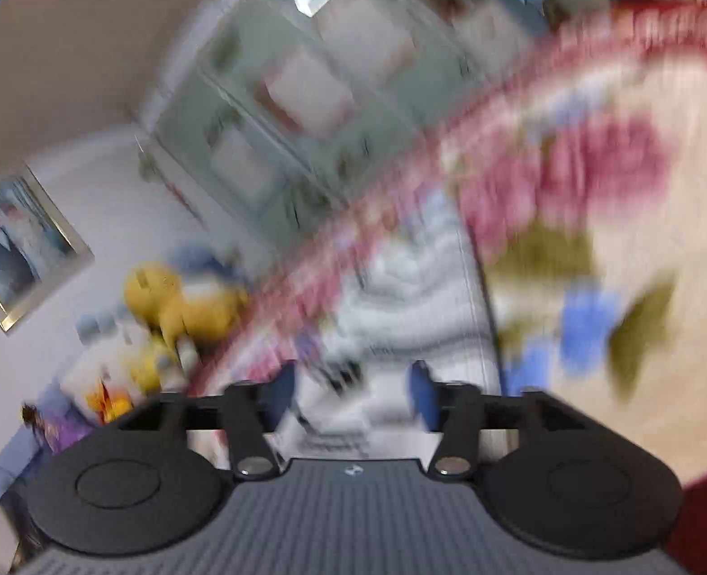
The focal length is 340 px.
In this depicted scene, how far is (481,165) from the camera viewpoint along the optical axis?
0.44 m

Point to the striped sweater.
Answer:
(417,291)

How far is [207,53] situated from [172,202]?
1.17 m

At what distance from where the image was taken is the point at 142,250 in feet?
5.88

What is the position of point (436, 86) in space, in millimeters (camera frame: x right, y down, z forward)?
(527, -1283, 1824)

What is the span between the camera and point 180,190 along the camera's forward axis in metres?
2.26

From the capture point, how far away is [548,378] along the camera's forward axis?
149 mm

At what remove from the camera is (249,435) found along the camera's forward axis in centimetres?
6.8

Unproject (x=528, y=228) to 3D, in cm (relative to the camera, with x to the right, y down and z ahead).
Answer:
(14.9, -5.1, 25.7)

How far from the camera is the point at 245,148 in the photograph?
2.28m

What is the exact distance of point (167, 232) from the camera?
2001 millimetres

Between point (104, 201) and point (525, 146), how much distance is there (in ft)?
7.56

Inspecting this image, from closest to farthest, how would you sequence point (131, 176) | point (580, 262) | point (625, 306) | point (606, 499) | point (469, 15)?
1. point (606, 499)
2. point (625, 306)
3. point (580, 262)
4. point (469, 15)
5. point (131, 176)

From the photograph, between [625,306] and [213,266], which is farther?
[213,266]

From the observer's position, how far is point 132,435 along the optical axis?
0.188 feet

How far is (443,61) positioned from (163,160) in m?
2.19

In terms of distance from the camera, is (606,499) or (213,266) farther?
(213,266)

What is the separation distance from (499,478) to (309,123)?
7.837 ft
